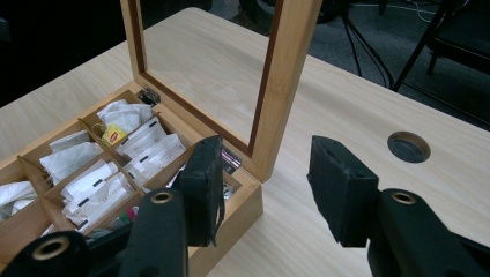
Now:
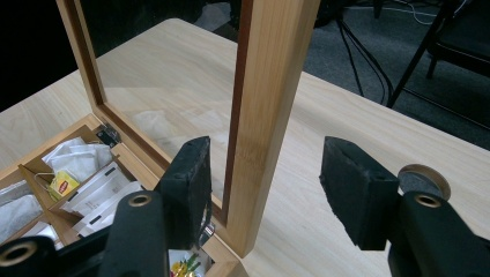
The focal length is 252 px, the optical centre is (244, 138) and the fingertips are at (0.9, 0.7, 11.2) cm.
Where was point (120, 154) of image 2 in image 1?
[161, 111]
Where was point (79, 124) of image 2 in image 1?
[123, 89]
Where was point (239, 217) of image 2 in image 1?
[263, 145]
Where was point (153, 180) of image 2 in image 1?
[189, 130]
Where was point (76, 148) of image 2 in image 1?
[123, 106]
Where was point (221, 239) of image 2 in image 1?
[246, 170]
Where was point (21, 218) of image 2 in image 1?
[83, 158]
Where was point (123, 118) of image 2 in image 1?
[163, 82]
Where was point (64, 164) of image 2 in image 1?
[114, 118]
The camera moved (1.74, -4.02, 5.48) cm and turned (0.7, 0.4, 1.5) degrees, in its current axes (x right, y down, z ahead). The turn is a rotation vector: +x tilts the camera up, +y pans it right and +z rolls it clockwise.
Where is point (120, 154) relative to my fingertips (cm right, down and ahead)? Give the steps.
In image 1: (161, 111)
Lens distortion: small
With the camera's turn undone = (161, 111) rotated by (-0.7, -0.4, -1.5) degrees = (159, 116)
Parallax in x = 159 − 120 = 39 px
Pixels from centre = 159 − 244 = -85 px
Depth = (focal length × move right − pixels from centre × move ahead) ÷ parallax = (252 × 1.74 − (-85) × 5.48) ÷ 39 = (438.48 − (-465.8)) ÷ 39 = 904.28 ÷ 39 = 23.2 cm
Right of the camera = (x − centre x) × depth ÷ focal length = (120 − 244) × 23.2 ÷ 252 = -11.4 cm
Down from the camera = (y − centre y) × depth ÷ focal length = (154 − 138) × 23.2 ÷ 252 = 1.5 cm
From the fingertips = (right, down, depth) − fingertips = (-11.4, 1.5, 23.2) − (0.9, 0.7, 11.2) = (-12.3, 0.8, 12.0) cm
Between the fingers? no
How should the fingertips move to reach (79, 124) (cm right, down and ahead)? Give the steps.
In image 1: (123, 89)
Lens distortion: small
With the camera's turn undone = (123, 89) rotated by (-0.7, -0.4, -1.5) degrees = (120, 95)
Parallax in x = 120 − 79 = 41 px
Pixels from centre = 120 − 244 = -124 px
Depth = (focal length × move right − pixels from centre × move ahead) ÷ parallax = (252 × 1.74 − (-124) × 5.48) ÷ 41 = (438.48 − (-679.52)) ÷ 41 = 1118 ÷ 41 = 27.3 cm
Right of the camera ≈ -18.1 cm
Down from the camera ≈ -1.5 cm
From the fingertips = (right, down, depth) − fingertips = (-18.1, -1.5, 27.3) − (0.9, 0.7, 11.2) = (-19.0, -2.2, 16.1) cm
Between the fingers? no
